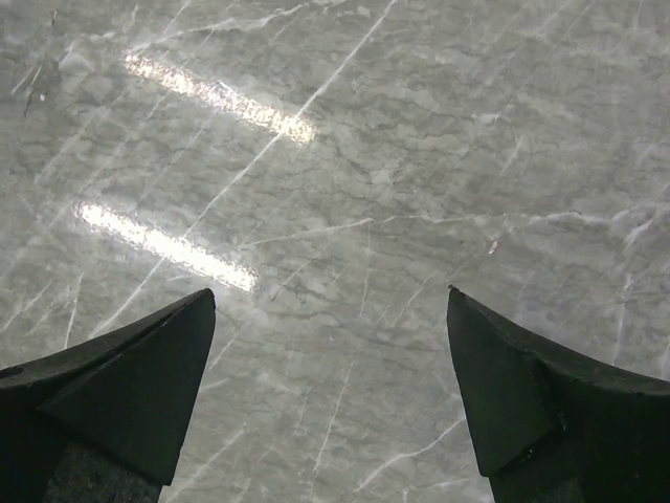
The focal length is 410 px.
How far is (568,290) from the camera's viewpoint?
273 millimetres

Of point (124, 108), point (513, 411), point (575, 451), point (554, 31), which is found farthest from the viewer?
point (124, 108)

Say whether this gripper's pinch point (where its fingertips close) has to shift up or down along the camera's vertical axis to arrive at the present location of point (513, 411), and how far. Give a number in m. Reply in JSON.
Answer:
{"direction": "down", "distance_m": 0.017}

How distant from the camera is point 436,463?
292 mm

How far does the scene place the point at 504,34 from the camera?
260 millimetres

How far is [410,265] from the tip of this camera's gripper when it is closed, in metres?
0.140

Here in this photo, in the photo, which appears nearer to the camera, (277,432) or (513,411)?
(513,411)

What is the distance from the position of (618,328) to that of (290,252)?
22.7 centimetres

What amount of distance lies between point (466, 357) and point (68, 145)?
30.4 cm

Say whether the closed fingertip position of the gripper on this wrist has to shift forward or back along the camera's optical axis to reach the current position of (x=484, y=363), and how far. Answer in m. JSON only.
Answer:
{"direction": "back", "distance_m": 0.041}

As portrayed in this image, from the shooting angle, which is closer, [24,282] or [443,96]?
[443,96]

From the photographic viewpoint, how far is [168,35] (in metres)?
0.275

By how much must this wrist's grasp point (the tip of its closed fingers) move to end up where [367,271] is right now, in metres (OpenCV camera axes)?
(0.022, -0.003, 0.133)

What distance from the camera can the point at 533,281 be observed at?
27.4 centimetres

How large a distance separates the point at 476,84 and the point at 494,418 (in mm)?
225

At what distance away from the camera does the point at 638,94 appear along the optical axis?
257 mm

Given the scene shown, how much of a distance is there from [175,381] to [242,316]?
17.8 cm

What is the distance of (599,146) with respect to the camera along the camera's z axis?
0.262 m

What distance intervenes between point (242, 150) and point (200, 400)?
184mm

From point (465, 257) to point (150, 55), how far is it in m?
0.254

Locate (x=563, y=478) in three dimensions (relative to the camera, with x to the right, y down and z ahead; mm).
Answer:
(39, 40, 71)

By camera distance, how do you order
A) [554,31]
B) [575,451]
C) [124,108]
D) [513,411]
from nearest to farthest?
[575,451]
[513,411]
[554,31]
[124,108]

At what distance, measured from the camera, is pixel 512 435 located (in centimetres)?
9.1

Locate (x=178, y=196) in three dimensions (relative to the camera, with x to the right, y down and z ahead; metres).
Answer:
(-0.115, -0.037, 0.286)

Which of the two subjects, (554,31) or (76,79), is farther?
(76,79)

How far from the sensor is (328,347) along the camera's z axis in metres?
0.289

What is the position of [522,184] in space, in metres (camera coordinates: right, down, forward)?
(0.118, -0.042, 0.268)
